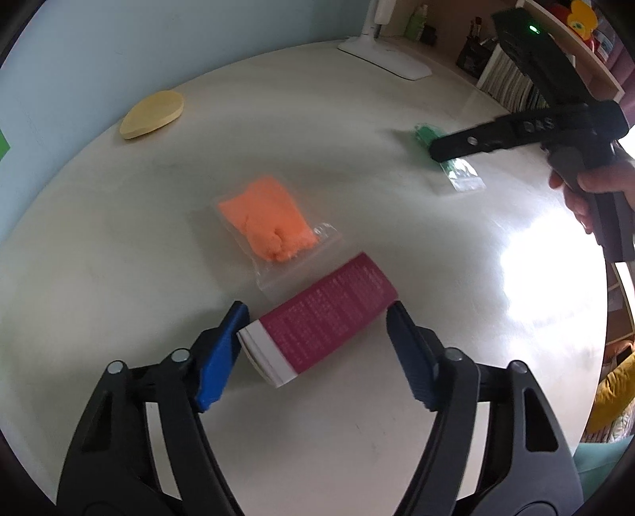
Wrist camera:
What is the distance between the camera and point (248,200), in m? Point (248,200) sits about 0.138 meters away.
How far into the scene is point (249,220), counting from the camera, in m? 0.136 meters or so.
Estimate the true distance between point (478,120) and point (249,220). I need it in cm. roughly 36.9 centimeters
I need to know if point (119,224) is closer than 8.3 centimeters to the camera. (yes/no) no
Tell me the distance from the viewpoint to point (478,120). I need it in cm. 28.0 centimeters.
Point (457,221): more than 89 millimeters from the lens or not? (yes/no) yes
